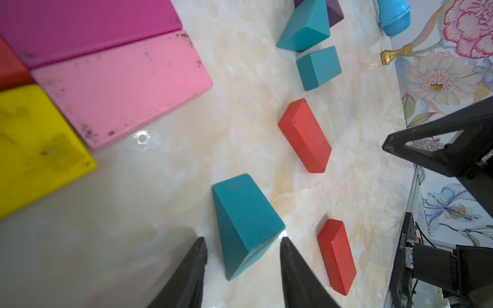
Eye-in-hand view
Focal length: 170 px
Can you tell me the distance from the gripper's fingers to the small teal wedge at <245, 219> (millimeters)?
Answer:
15 mm
